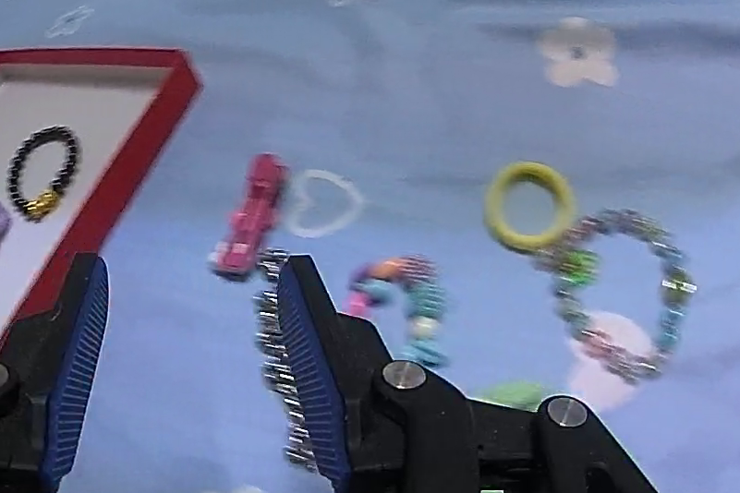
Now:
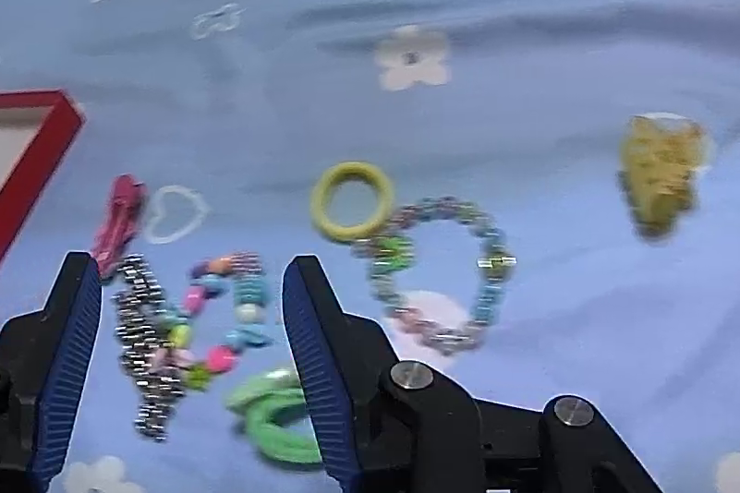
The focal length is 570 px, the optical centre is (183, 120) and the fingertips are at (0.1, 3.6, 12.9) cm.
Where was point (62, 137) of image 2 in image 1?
[179, 103]
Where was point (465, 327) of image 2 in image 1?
[651, 354]
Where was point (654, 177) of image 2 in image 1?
out of view
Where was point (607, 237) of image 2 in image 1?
out of view
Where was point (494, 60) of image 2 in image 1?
[660, 66]
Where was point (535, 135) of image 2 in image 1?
[706, 152]
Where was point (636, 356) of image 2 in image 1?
out of view
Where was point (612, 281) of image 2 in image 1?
out of view
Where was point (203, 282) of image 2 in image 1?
[367, 288]
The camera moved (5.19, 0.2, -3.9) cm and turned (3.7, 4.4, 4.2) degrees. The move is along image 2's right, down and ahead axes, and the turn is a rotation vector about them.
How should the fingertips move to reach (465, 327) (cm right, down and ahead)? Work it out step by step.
Same point in image 1: (651, 354)
Lens distortion: too large to triangulate
Depth by eye ≈ 18.0 cm
Right of the camera ≈ 10.3 cm
Down from the camera ≈ 7.6 cm
Offset = (right, down, depth) - fingertips = (10.3, 7.6, 18.0) - (0.1, 3.6, 12.9) = (10.2, 4.0, 5.1) cm
Would the fingertips close on that exact spot? no
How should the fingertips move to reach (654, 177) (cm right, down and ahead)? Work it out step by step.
Same point in image 1: out of view, so can't triangulate
Depth by eye ≈ 15.6 cm
Right of the camera ≈ 17.4 cm
Down from the camera ≈ 2.1 cm
Offset = (right, down, depth) - fingertips = (17.4, 2.1, 15.6) - (0.1, 3.6, 12.9) = (17.3, -1.5, 2.7) cm
Would the fingertips close on that exact spot? no
